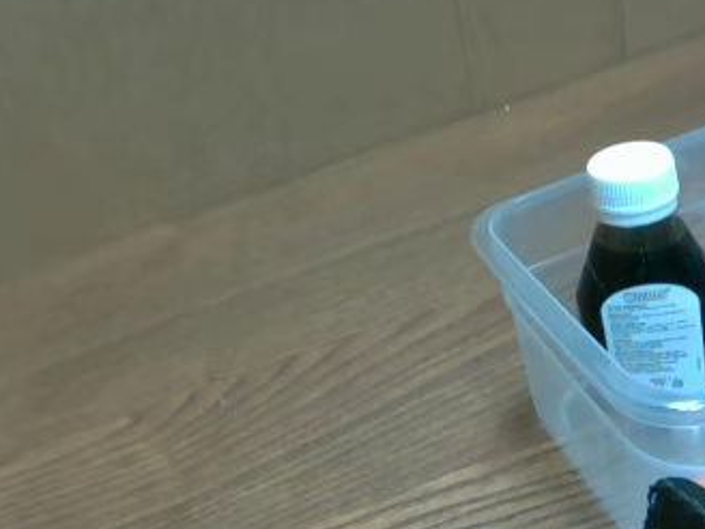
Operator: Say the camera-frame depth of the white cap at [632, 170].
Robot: 0.250 m
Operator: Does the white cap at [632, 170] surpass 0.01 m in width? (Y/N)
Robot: Y
